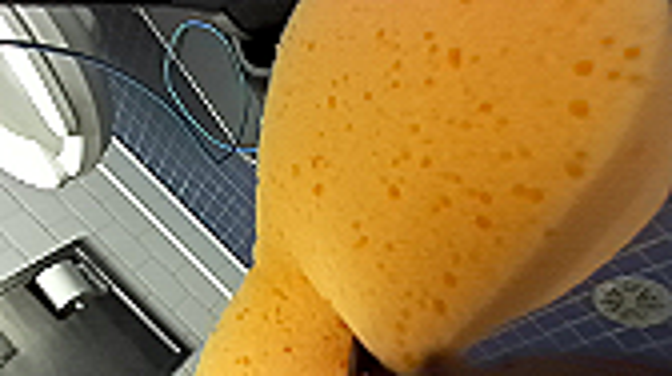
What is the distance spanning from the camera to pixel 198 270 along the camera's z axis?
1028 mm

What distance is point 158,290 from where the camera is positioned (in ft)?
3.173

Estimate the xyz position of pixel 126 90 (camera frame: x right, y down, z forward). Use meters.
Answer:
(-0.551, -0.278, 0.955)

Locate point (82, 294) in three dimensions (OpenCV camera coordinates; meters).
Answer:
(-0.608, 0.256, 0.863)

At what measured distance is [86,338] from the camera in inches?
34.37

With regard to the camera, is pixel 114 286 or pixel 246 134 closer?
pixel 246 134

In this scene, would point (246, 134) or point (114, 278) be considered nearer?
point (246, 134)

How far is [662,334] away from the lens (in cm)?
64.0

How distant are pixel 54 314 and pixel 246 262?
1.603 feet

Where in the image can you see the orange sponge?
(450, 170)

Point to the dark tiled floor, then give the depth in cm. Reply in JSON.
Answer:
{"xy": [202, 190], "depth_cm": 100.2}

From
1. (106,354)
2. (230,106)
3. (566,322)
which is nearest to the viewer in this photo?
(230,106)

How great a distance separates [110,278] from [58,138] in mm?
457

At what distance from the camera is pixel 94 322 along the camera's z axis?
89.3 cm

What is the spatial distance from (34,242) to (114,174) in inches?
10.27

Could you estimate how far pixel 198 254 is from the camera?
40.74 inches

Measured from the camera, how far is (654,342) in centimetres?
65.5

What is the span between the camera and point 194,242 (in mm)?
1041

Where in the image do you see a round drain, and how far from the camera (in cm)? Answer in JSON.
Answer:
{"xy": [630, 298], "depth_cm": 62.8}

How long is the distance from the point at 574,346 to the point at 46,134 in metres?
1.120
